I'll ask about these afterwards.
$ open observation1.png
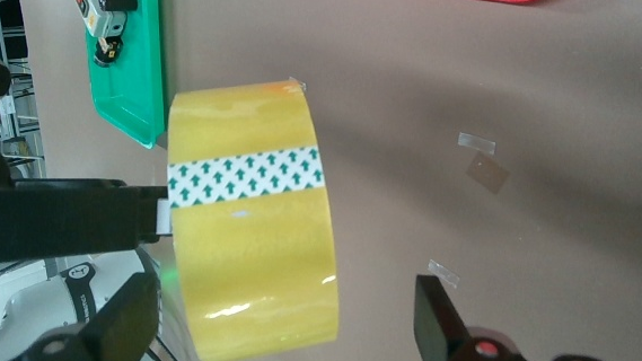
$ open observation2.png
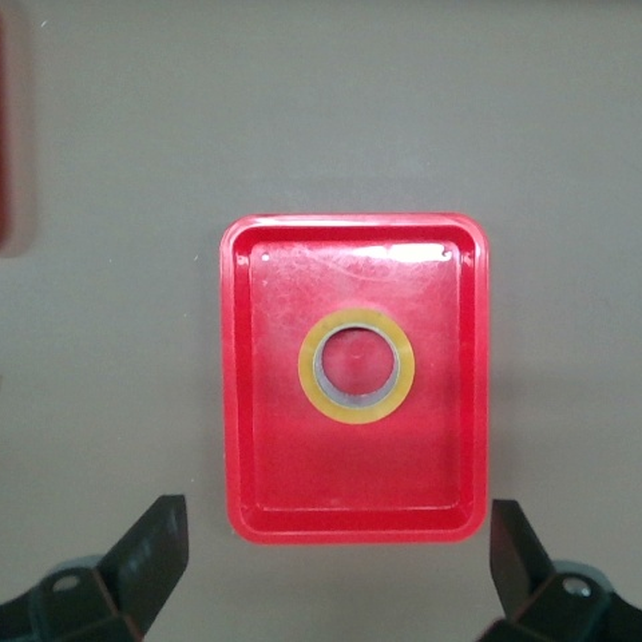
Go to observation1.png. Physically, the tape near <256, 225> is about 127 millimeters in length.
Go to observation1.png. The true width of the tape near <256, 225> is 66 millimeters.
